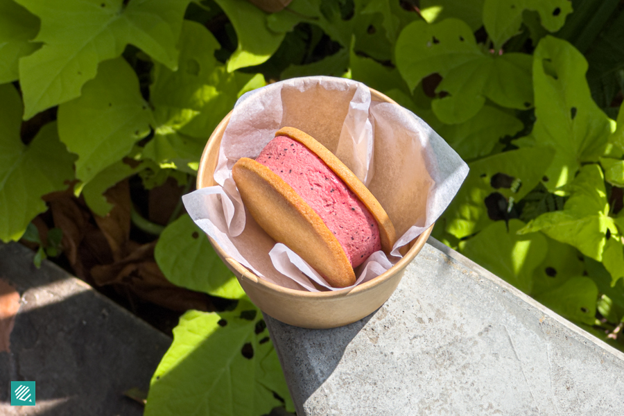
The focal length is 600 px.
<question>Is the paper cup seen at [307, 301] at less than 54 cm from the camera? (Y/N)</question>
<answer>Y</answer>
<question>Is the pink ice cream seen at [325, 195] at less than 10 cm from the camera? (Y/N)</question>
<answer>N</answer>
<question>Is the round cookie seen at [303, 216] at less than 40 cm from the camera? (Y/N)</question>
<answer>Y</answer>
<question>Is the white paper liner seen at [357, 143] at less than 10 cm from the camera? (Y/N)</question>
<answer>N</answer>
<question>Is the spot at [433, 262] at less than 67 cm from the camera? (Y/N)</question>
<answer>Y</answer>
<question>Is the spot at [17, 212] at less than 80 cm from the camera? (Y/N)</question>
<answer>Y</answer>
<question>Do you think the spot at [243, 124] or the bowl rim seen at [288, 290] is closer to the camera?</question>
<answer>the bowl rim seen at [288, 290]</answer>
